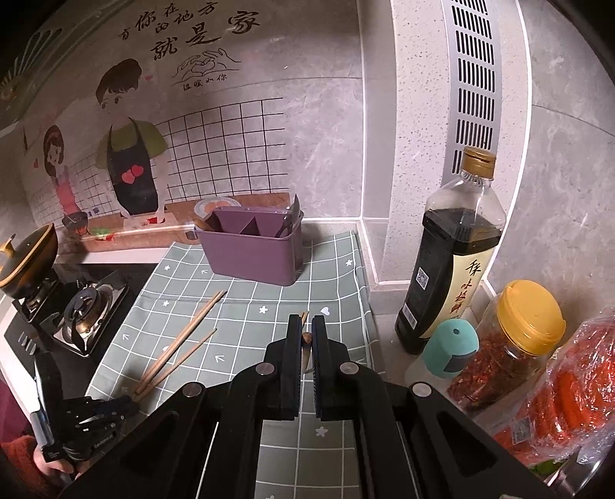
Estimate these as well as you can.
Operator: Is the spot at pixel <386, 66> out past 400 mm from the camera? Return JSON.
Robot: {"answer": false}
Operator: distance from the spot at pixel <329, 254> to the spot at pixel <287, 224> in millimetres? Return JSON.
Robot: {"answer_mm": 116}
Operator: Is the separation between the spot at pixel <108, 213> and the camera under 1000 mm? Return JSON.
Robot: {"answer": true}
